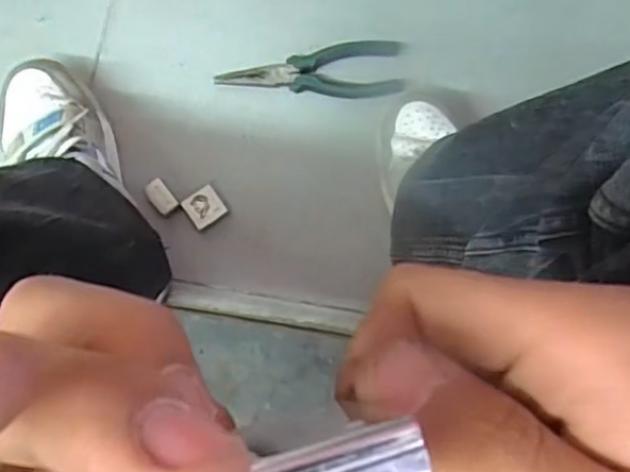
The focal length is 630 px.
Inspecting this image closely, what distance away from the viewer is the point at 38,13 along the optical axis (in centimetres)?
74.1

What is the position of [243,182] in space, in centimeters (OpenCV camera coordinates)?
(-7.6, -5.7, 67.0)

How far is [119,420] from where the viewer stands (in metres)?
0.07

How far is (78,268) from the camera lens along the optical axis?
0.48m

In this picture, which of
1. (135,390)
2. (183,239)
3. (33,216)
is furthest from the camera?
(183,239)

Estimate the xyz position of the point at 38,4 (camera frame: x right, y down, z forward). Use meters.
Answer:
(-0.321, -0.270, 0.744)

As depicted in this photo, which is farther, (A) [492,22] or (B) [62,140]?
(A) [492,22]

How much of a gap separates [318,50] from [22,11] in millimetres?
355

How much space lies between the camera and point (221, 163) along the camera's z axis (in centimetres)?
67.8

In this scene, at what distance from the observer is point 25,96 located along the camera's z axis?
636mm

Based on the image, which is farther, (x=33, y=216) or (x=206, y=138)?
(x=206, y=138)

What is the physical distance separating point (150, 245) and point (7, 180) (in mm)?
121

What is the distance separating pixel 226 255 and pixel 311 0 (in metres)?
0.31

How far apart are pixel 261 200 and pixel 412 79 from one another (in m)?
0.21

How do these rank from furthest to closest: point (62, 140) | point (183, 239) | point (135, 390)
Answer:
point (183, 239) → point (62, 140) → point (135, 390)

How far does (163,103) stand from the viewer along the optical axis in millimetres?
697

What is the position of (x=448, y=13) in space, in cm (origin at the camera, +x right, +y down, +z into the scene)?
(14.7, -24.5, 68.0)

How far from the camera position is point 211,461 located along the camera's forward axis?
0.07m

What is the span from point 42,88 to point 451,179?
0.44m

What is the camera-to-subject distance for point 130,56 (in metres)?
0.71

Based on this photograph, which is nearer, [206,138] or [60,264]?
[60,264]

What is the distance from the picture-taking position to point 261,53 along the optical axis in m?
0.70

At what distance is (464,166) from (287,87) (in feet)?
1.04
